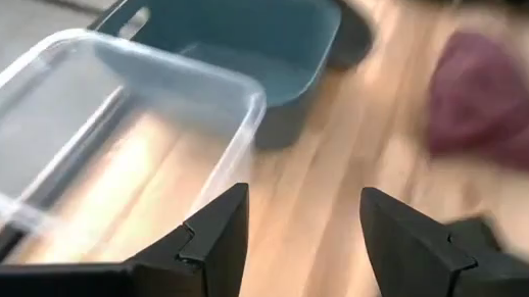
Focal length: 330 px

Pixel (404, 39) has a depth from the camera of 54.0 cm.
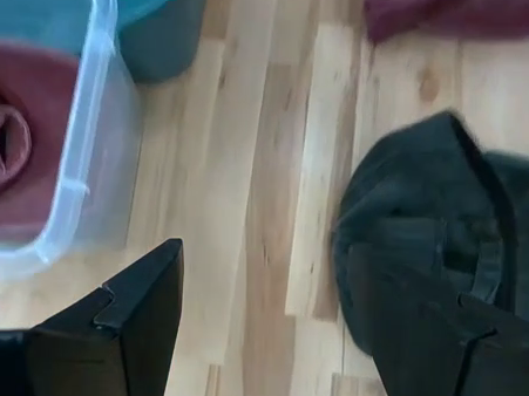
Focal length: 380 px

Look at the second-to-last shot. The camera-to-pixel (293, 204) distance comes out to 40.2 cm.
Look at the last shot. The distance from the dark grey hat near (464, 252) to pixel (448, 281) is 2.8 cm.
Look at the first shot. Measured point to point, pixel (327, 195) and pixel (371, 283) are 11.1 cm apart.
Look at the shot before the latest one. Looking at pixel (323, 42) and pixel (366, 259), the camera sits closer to pixel (366, 259).
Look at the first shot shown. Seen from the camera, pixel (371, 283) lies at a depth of 34.5 cm.
